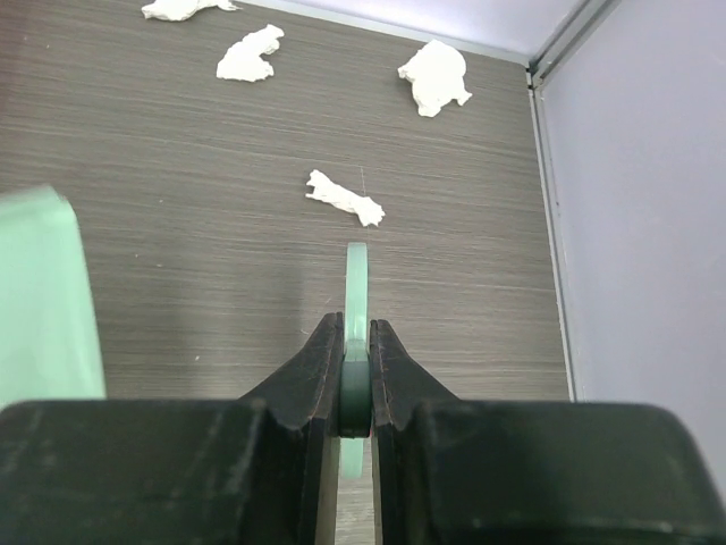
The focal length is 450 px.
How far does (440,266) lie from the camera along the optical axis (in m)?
0.468

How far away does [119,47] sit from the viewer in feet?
1.488

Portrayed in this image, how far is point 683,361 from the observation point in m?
0.390

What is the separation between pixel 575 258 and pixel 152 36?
534 millimetres

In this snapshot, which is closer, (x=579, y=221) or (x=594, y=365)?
(x=594, y=365)

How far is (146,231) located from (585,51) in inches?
21.90

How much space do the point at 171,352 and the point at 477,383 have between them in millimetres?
285

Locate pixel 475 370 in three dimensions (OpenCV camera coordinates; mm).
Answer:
(111, 98, 442)

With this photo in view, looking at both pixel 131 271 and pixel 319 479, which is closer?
pixel 319 479

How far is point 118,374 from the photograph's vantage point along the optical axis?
361 millimetres

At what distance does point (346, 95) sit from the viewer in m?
0.507

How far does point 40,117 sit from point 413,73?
0.386m

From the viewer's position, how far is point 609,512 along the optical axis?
30 millimetres

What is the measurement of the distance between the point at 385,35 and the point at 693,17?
32.0 cm

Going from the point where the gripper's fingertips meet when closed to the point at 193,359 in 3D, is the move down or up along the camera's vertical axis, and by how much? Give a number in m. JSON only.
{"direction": "down", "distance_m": 0.057}

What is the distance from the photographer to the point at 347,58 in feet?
1.720

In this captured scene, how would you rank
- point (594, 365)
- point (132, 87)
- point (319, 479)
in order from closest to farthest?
point (319, 479) → point (132, 87) → point (594, 365)

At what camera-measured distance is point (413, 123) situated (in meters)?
0.519

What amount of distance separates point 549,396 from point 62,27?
24.43 inches

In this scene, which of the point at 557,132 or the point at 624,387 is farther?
the point at 557,132

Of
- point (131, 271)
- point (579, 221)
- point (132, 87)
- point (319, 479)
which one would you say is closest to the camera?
point (319, 479)

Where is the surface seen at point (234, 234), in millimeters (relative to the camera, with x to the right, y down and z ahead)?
(-124, -36, 423)

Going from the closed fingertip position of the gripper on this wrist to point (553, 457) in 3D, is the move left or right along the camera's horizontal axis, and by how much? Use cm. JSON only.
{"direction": "right", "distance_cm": 1.6}

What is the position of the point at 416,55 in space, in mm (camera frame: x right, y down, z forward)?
(63, -261, 532)

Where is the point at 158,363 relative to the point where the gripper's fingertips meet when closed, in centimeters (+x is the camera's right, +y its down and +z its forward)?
(-17.1, 5.9, 22.2)

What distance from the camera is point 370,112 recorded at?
50.8 cm

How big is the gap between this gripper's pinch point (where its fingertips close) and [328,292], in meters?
0.281
